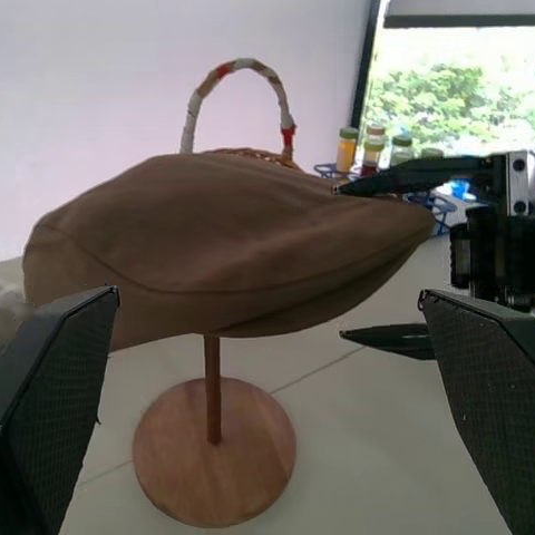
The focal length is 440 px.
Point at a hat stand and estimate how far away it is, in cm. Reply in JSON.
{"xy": [214, 447], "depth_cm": 36.7}
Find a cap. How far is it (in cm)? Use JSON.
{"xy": [219, 245], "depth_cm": 20.4}
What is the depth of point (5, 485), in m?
0.061
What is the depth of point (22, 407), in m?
0.061
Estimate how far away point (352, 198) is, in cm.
21.7
